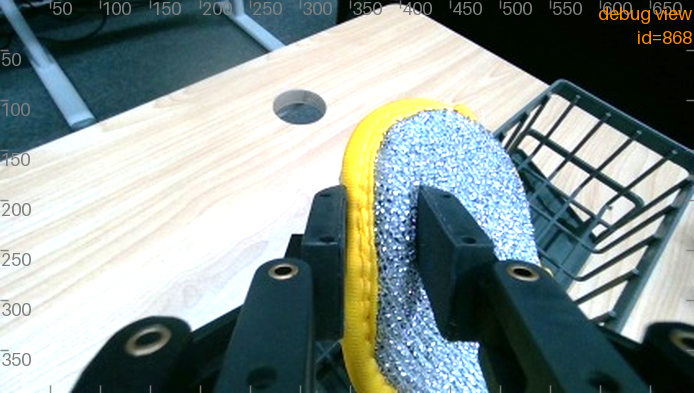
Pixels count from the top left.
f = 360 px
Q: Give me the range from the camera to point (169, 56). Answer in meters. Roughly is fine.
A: approx. 1.36 meters
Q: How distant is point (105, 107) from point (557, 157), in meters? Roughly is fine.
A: approx. 1.32 meters
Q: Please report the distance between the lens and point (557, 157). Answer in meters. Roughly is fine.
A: approx. 0.33 meters
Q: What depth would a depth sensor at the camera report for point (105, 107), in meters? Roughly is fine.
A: approx. 1.16 meters
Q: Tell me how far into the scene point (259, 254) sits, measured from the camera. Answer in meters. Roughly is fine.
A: approx. 0.24 meters
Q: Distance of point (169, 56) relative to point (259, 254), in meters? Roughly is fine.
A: approx. 1.41 meters
